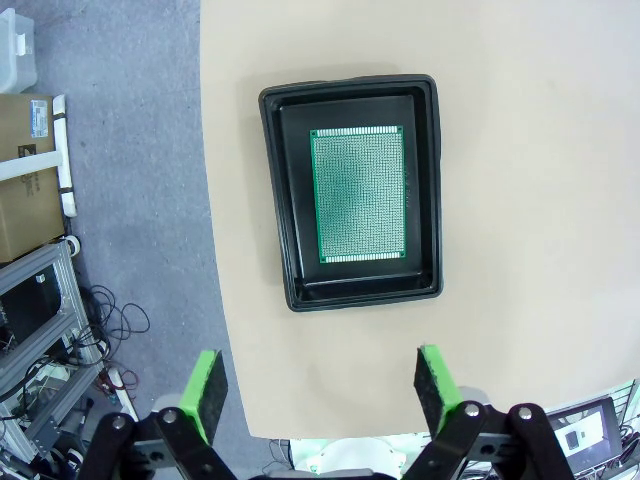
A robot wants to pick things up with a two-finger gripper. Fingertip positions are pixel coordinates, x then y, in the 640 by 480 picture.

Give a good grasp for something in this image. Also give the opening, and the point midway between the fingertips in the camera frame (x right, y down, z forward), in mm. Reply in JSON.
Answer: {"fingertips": [[408, 189], [444, 186]], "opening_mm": 34, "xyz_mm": [93, -50, 302]}

